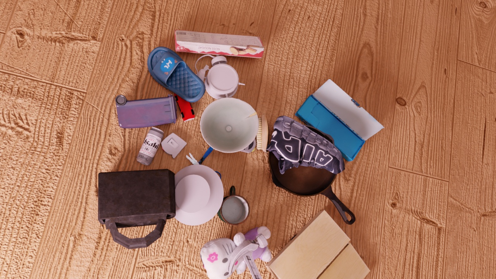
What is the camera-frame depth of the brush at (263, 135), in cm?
111.2
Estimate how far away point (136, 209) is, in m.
0.909
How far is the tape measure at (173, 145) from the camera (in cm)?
105.2
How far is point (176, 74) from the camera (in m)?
1.024
